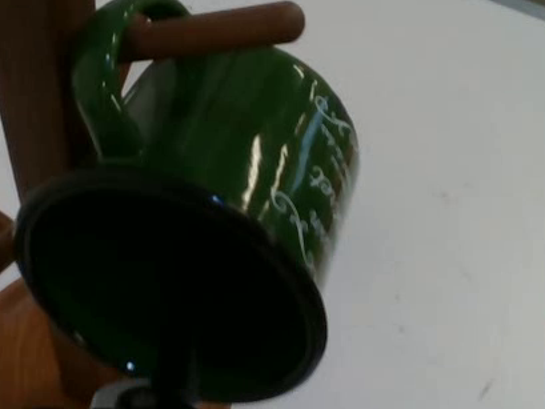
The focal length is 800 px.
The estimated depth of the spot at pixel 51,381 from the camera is 43.4 centimetres.
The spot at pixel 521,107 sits 60.7 centimetres from the camera.
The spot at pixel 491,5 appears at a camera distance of 66.8 centimetres.
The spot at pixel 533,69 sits 63.1 centimetres from the camera.
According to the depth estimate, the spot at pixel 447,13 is 65.7 centimetres from the camera.
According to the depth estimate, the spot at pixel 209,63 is 23.3 centimetres from the camera.
